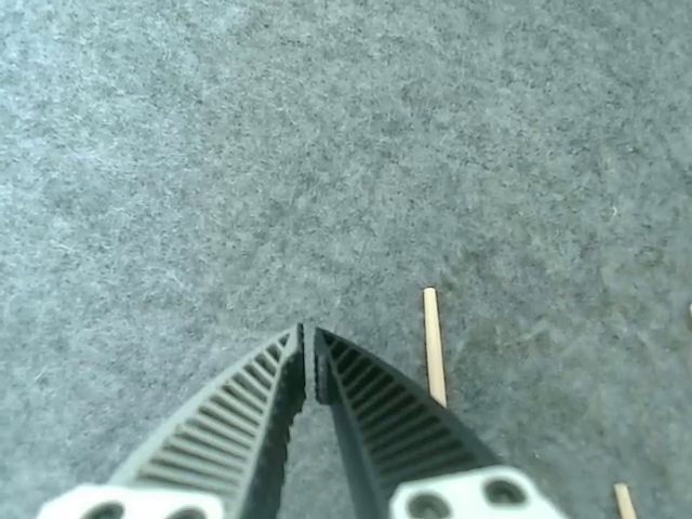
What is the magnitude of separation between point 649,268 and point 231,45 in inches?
7.94

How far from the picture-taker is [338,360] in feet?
0.38

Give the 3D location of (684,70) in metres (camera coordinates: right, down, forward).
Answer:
(0.175, -0.097, 0.249)

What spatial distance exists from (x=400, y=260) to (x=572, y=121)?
0.359ft

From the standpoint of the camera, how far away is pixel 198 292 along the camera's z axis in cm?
17.2

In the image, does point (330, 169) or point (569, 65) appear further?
point (569, 65)

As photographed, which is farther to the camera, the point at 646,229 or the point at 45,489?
the point at 646,229

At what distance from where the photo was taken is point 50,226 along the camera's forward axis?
0.17m

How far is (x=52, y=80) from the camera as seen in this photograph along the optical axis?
7.00 inches

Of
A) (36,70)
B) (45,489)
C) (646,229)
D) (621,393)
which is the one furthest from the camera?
(646,229)

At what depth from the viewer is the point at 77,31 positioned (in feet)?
0.60

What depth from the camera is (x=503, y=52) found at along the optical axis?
22.4 centimetres

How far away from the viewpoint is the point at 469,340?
0.625 feet

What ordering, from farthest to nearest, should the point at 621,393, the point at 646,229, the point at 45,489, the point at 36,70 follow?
1. the point at 646,229
2. the point at 621,393
3. the point at 36,70
4. the point at 45,489

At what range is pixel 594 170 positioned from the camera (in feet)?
0.73

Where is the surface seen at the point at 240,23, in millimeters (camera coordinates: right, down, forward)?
(-42, -96, 198)

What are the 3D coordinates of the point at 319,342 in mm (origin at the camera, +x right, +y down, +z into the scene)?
(-6, 21, 127)

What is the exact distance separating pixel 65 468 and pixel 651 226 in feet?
0.82

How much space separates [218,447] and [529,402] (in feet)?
0.47

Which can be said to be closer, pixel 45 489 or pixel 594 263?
pixel 45 489

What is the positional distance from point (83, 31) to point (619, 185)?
0.23 m

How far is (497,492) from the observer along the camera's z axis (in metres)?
0.07

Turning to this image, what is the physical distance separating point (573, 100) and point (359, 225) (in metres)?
0.12
